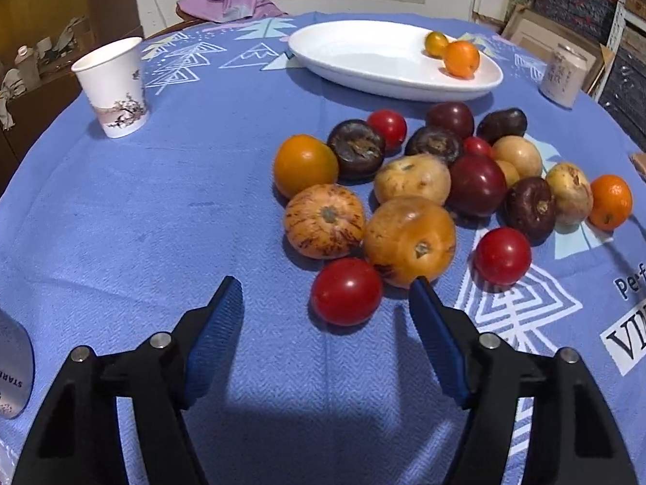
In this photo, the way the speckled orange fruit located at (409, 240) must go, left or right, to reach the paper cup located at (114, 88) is left.
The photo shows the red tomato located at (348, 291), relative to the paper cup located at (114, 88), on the right.
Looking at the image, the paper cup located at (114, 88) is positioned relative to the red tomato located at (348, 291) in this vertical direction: up.
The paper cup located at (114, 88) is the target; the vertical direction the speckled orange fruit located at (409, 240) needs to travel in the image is up.
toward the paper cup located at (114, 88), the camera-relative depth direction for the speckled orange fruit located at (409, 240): farther
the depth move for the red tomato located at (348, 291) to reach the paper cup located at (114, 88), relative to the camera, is farther
